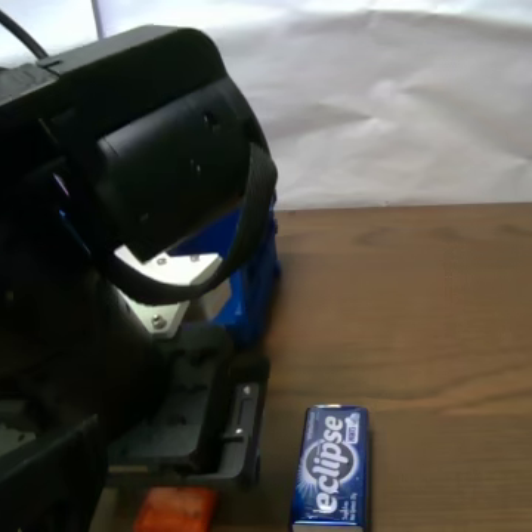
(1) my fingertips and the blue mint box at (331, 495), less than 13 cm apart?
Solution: No
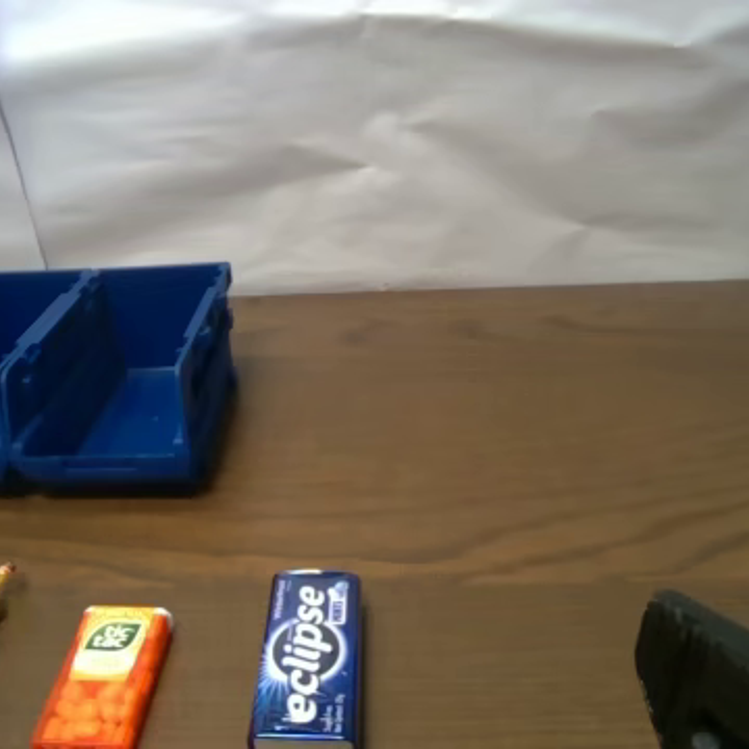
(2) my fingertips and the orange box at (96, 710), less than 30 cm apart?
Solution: Yes
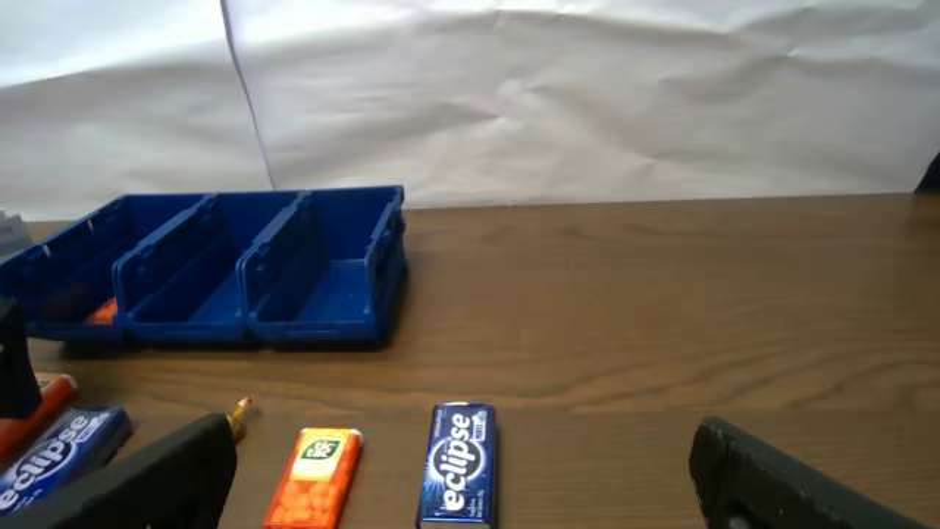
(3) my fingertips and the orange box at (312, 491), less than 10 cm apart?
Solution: No
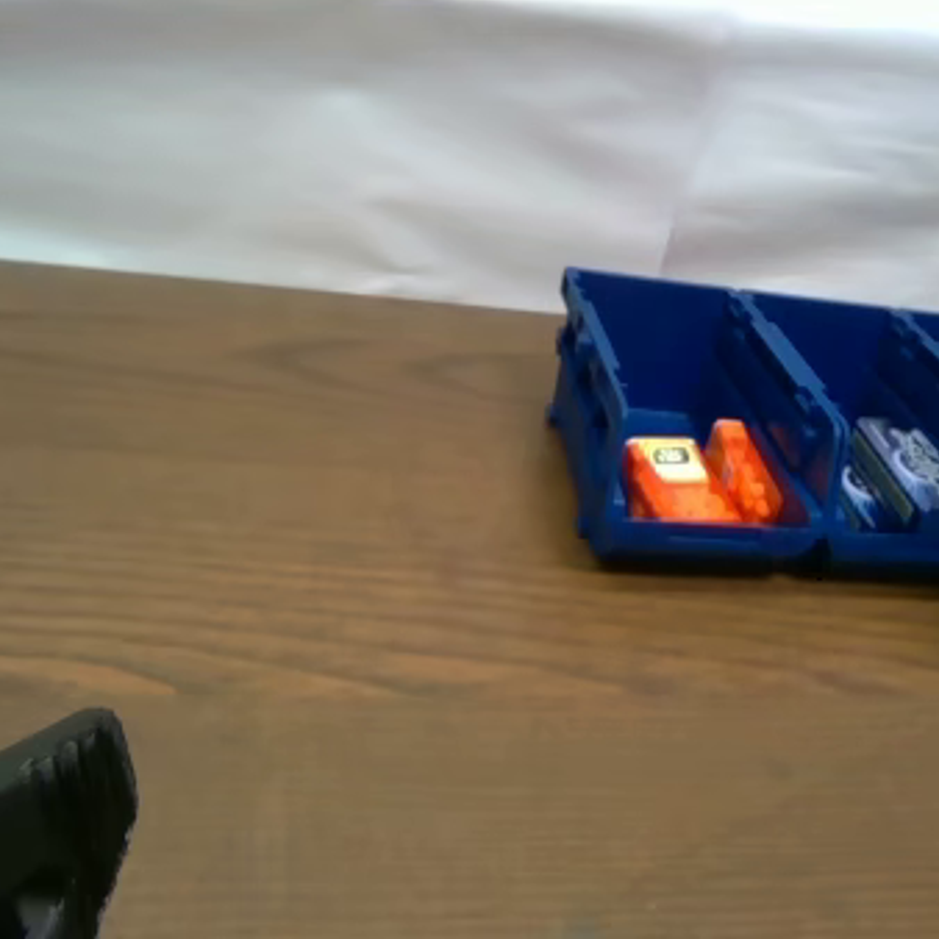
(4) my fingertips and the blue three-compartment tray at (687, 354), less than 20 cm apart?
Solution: No
